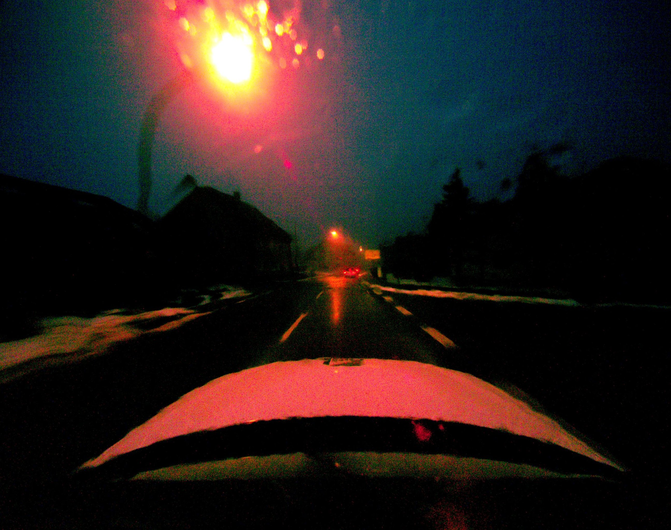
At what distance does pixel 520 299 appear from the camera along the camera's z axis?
34.4 ft

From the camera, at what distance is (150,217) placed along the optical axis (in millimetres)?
7965

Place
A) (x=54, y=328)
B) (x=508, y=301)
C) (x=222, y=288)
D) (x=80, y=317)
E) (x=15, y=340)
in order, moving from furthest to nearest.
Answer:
(x=222, y=288)
(x=508, y=301)
(x=80, y=317)
(x=54, y=328)
(x=15, y=340)

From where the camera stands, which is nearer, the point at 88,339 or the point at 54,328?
the point at 88,339

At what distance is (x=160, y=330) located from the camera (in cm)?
614

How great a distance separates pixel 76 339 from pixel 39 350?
53 cm

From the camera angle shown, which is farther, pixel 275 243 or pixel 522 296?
pixel 275 243

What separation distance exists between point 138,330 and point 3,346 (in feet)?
7.44

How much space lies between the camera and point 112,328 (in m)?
5.06

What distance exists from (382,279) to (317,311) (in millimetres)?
16697

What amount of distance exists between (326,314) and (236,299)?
608 cm

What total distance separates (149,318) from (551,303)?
46.2 ft

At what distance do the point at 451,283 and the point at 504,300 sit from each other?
5.82m

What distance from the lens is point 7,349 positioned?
179 inches

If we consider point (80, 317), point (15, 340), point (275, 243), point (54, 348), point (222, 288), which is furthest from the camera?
point (275, 243)

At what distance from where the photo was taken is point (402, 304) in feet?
30.2

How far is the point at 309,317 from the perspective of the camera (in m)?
7.29

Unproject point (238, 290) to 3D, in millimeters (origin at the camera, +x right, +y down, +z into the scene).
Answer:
(-5913, 1534, 14570)

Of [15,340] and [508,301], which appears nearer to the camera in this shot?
[15,340]

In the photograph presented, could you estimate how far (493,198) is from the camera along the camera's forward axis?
65.3ft

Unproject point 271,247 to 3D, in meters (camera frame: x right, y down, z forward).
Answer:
(-8.52, -1.99, 31.18)

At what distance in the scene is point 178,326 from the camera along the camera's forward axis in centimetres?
660

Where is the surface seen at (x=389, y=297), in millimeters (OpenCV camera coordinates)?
(2201, 1501, 11147)
